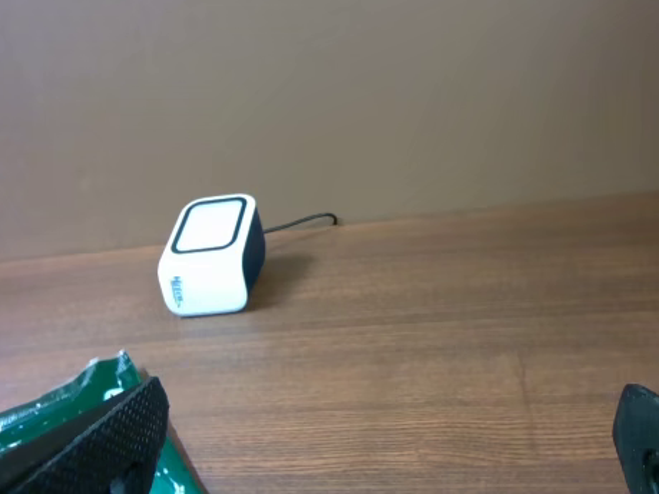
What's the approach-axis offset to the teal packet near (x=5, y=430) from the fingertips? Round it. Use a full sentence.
The along-axis distance from the fingertips to the teal packet near (x=5, y=430) works out to 17 cm.
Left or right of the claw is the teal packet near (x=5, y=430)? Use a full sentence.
To line up with the teal packet near (x=5, y=430), the gripper must shift left.
